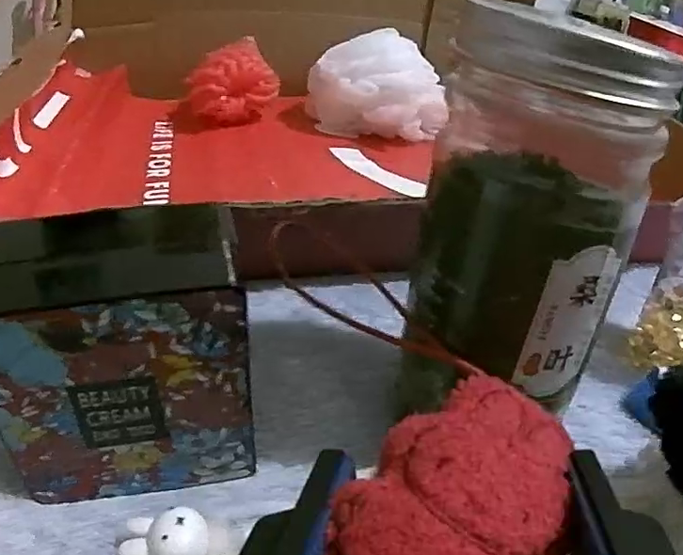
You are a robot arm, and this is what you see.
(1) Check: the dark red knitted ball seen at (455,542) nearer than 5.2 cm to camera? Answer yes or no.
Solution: No
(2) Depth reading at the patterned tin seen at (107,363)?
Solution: 12.2 cm
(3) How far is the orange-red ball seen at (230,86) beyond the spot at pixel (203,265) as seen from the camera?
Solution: 22.7 cm
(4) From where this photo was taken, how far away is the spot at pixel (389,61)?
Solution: 35.5 cm
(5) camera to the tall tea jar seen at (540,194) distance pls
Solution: 12.0 cm
